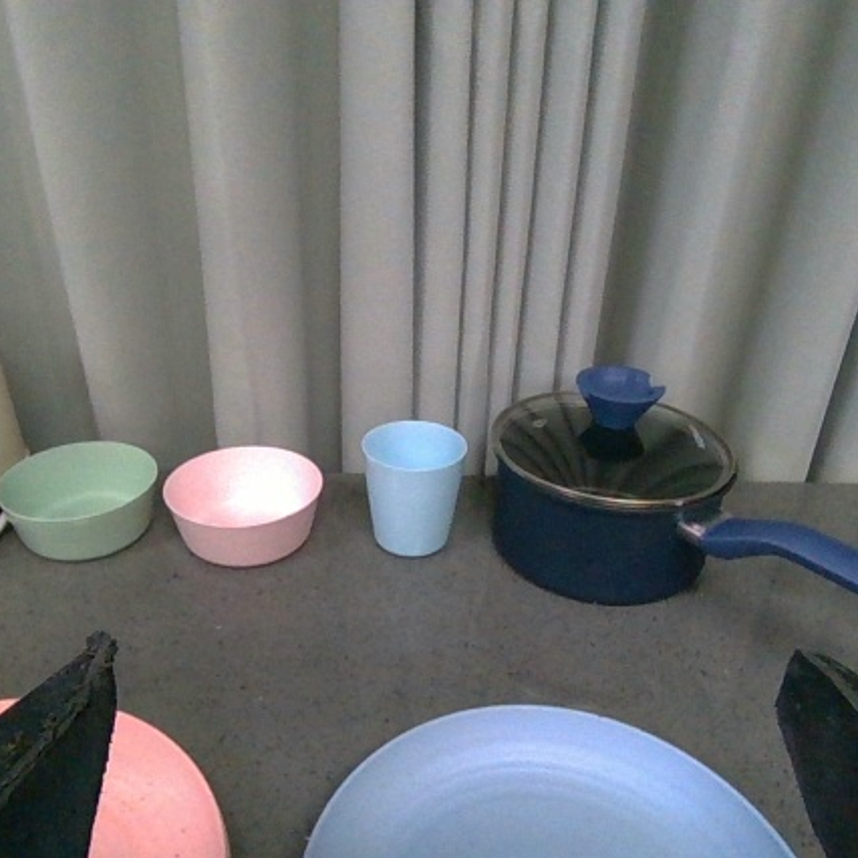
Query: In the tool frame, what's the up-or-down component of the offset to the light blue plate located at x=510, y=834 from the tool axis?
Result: Down by 27.2 centimeters
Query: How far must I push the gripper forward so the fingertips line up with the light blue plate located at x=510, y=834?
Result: 18.0 centimeters
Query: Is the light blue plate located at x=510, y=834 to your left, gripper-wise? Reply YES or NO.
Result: NO
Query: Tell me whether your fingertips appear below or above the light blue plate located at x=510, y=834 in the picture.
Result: Above
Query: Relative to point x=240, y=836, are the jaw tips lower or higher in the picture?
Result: Higher
